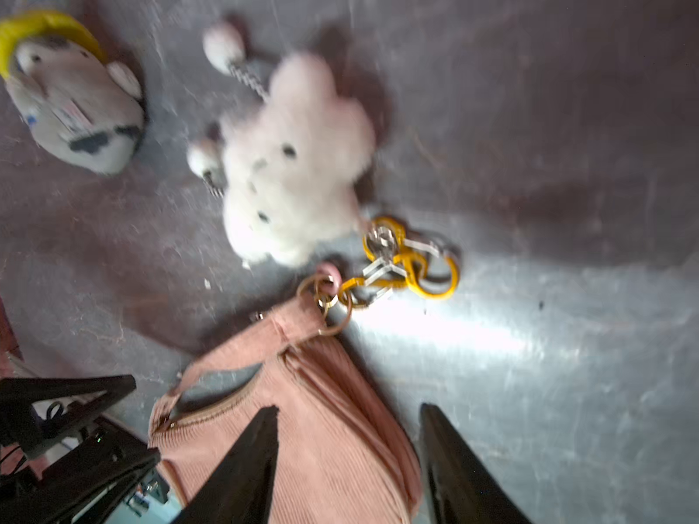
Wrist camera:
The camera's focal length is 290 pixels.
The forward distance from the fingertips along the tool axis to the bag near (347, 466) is 1.8 inches.
